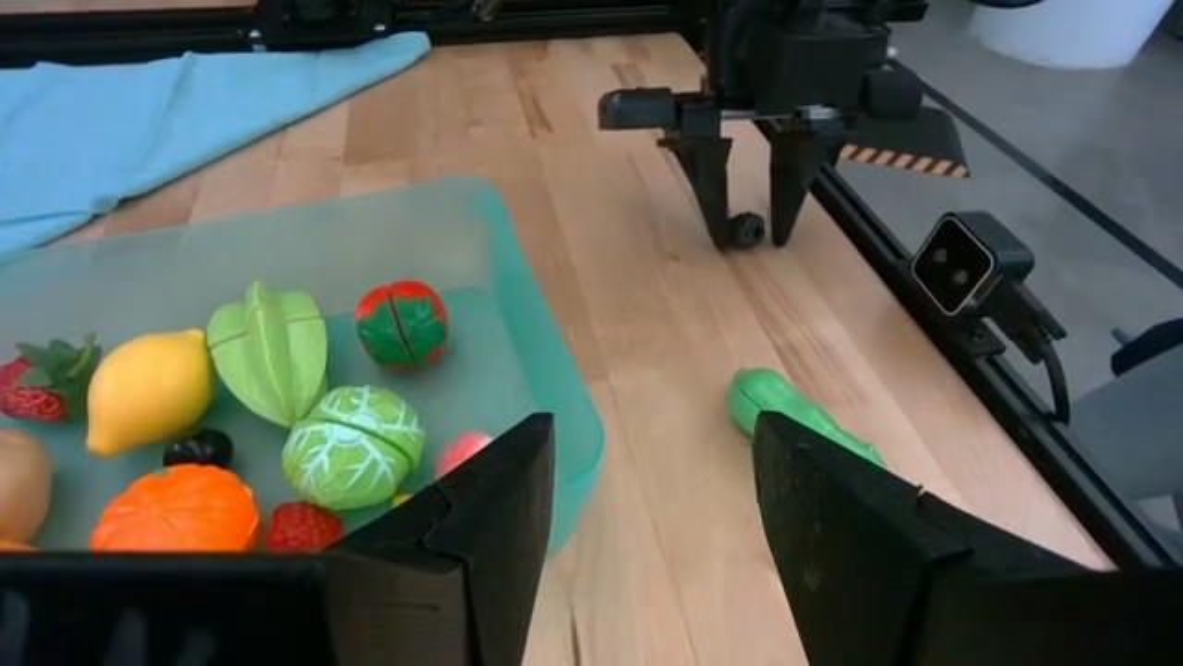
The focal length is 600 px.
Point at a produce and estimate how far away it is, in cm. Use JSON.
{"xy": [355, 444], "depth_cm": 22.8}
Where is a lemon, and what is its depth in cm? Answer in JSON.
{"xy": [150, 394], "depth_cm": 25.0}
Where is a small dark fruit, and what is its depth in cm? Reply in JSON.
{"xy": [204, 446], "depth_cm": 24.7}
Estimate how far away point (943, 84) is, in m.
2.643
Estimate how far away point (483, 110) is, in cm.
49.7
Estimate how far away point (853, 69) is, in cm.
29.1
